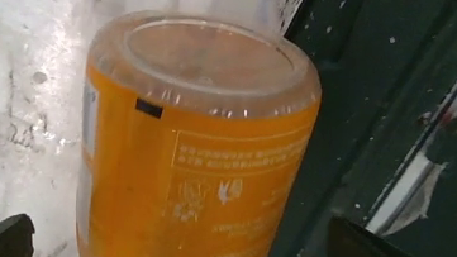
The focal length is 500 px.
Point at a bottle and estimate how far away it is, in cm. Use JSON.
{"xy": [201, 108], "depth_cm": 10.8}
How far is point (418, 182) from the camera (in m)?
0.185
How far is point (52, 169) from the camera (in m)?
0.188
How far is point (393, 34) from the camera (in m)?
0.165
